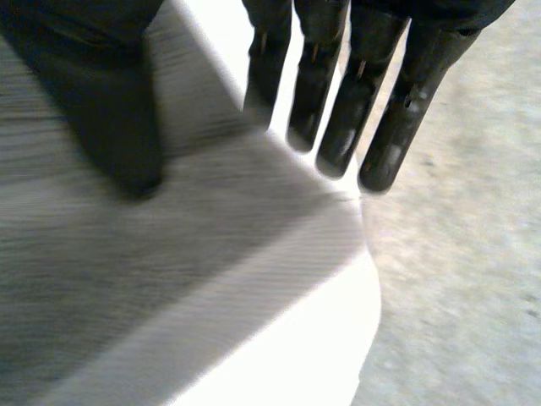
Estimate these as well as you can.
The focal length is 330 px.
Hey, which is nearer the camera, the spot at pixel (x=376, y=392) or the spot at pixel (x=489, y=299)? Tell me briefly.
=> Closer: the spot at pixel (x=489, y=299)
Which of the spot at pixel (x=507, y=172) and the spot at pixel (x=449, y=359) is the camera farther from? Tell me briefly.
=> The spot at pixel (x=449, y=359) is the more distant one.
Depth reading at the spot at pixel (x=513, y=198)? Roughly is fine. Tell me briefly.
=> About 0.44 m from the camera.
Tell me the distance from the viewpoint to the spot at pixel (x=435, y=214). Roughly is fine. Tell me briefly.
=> It's roughly 0.50 m from the lens.
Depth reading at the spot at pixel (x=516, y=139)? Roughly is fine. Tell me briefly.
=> Estimated at 0.43 m.
